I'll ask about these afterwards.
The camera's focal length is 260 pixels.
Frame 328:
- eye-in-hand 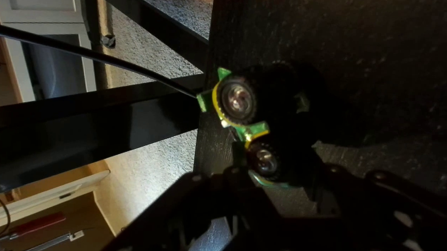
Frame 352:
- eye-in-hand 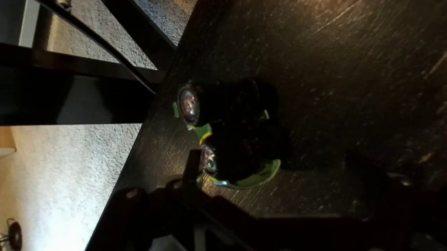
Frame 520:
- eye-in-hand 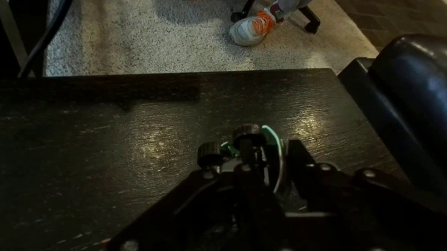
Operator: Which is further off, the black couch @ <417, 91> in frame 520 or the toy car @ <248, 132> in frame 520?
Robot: the black couch
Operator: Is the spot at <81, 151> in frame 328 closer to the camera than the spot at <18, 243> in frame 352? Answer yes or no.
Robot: yes
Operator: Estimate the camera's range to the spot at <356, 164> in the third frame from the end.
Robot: 18.0 centimeters
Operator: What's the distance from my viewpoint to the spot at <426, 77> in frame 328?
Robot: 13.8 centimeters
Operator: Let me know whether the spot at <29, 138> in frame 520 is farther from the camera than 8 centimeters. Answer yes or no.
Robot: yes
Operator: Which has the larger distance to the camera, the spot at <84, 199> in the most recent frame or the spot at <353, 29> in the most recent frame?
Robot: the spot at <353, 29> in the most recent frame
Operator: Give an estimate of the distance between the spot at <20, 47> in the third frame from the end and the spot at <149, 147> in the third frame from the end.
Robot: 80.5 centimeters
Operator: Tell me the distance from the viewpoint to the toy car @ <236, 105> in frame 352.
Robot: 17.8 centimeters
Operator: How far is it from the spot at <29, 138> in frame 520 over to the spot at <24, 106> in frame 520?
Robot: 3.1 centimeters
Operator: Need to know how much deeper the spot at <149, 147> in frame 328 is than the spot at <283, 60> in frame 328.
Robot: 119.0 centimeters
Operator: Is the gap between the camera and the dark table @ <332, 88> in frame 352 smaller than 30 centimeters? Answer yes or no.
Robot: yes
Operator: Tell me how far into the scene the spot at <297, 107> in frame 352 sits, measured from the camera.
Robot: 19.2 centimeters
